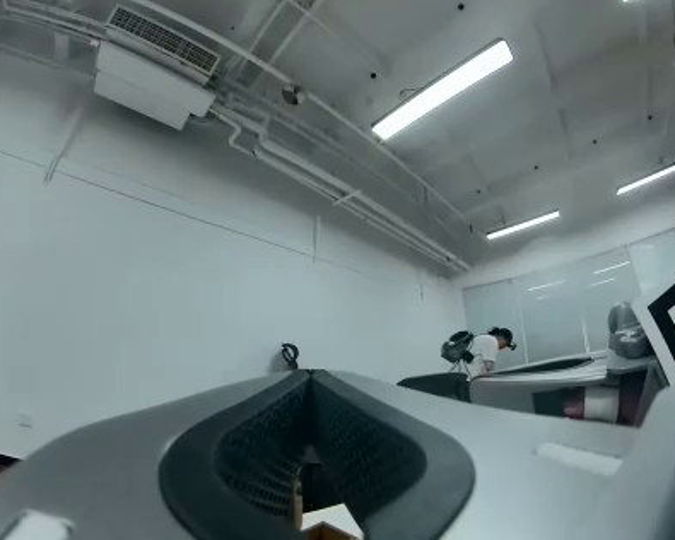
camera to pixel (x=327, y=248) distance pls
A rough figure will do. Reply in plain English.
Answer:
Pixel (x=327, y=248) is at a depth of 19 ft.
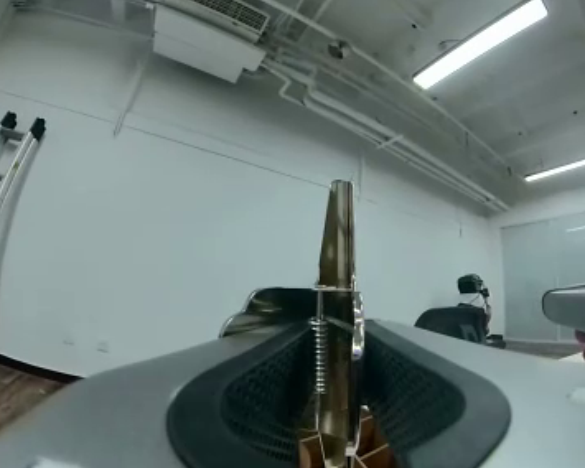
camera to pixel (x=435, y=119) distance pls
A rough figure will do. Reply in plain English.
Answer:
Pixel (x=435, y=119) is at a depth of 19 ft.
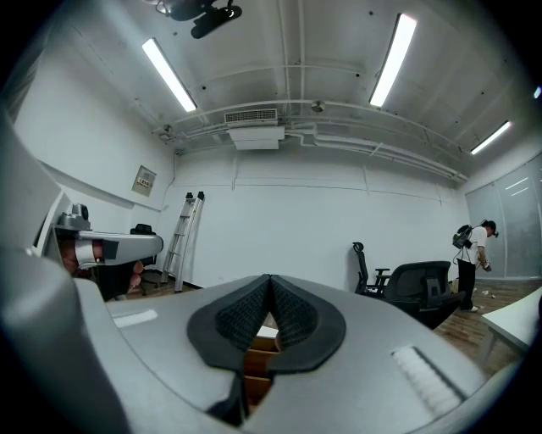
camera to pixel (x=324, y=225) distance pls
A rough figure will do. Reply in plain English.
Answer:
Pixel (x=324, y=225) is at a depth of 13 ft.
